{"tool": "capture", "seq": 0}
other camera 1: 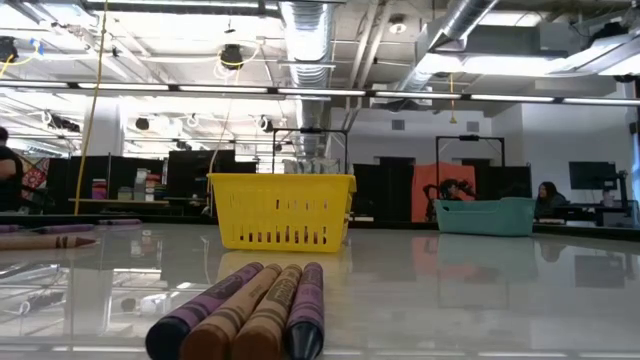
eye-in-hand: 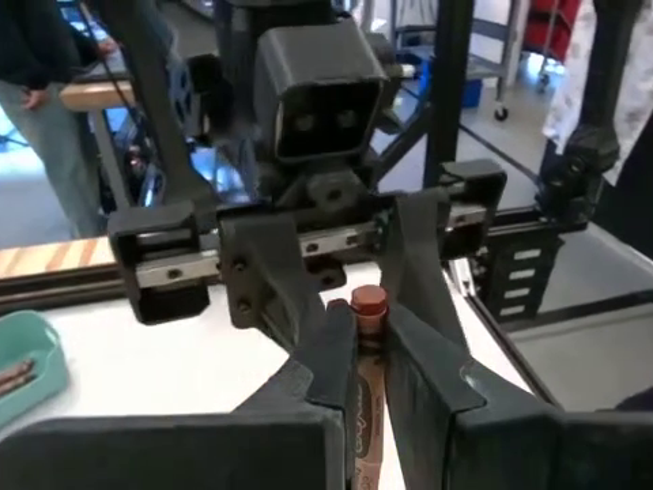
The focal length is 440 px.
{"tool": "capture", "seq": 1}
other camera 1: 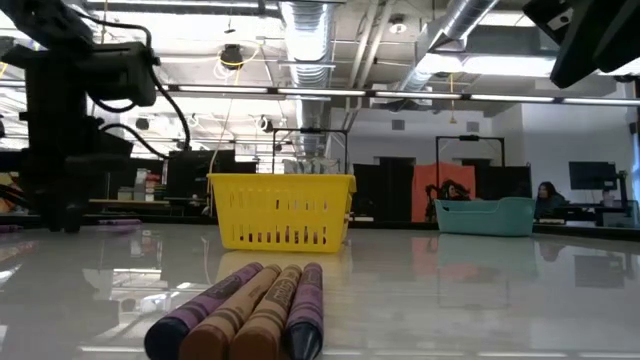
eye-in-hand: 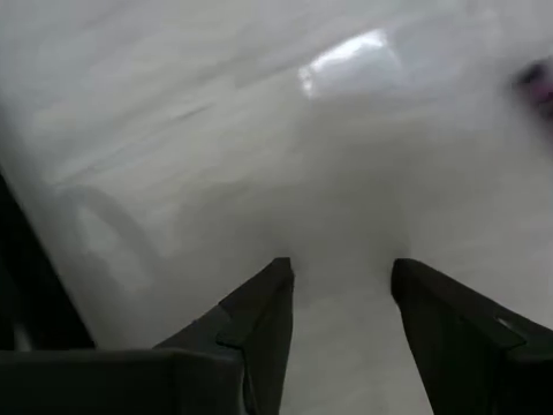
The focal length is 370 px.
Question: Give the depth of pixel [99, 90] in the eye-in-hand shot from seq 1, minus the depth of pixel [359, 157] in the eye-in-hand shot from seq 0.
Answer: -0.11m

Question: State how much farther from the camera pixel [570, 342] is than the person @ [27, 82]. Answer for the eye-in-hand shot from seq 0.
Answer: 0.34m

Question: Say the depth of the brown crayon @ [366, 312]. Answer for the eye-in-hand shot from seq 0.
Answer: 0.10m

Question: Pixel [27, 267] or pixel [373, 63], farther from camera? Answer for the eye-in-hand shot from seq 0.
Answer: Pixel [27, 267]

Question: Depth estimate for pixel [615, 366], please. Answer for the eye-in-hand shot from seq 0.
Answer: 1.82m

